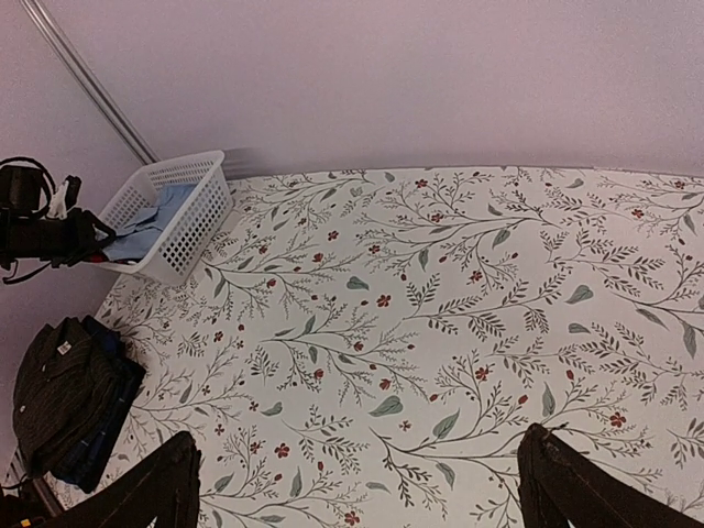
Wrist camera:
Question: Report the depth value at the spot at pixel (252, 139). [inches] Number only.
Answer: 25.3

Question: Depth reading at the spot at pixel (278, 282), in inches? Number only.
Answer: 19.9

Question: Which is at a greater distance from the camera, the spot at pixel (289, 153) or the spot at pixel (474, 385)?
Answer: spot at pixel (289, 153)

